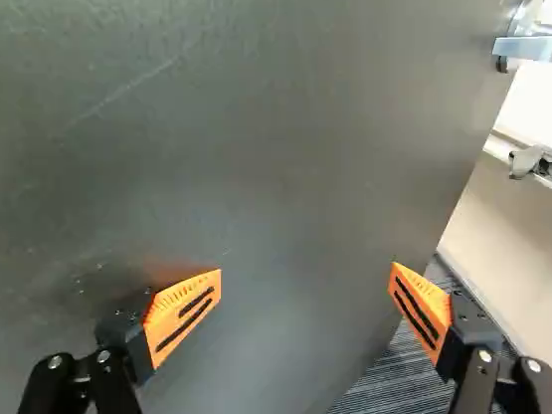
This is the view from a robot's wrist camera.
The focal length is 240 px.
- Depth check: which is nearer the camera, the spot at pixel (407, 389) or the spot at pixel (470, 201)? Use a full sentence.
- Checking the spot at pixel (407, 389) against the spot at pixel (470, 201), the one with less depth is the spot at pixel (407, 389).
- Depth estimate for the spot at pixel (125, 410), please. Use a full sentence.
- The distance between the lens and the spot at pixel (125, 410) is 83 millimetres.
- depth from camera for the spot at pixel (196, 311)
Use a full sentence.
- From where the picture was taken, the spot at pixel (196, 311) is about 166 millimetres away.
- What's the difference between how far the spot at pixel (530, 310) is and how far the spot at pixel (527, 131) is from the camera? Use a full sentence.
- Relative to the camera, the spot at pixel (530, 310) is deeper than the spot at pixel (527, 131) by 104 millimetres.
- What's the camera's distance to the spot at pixel (421, 284)? Use a full sentence.
- The camera's distance to the spot at pixel (421, 284) comes out to 141 millimetres.
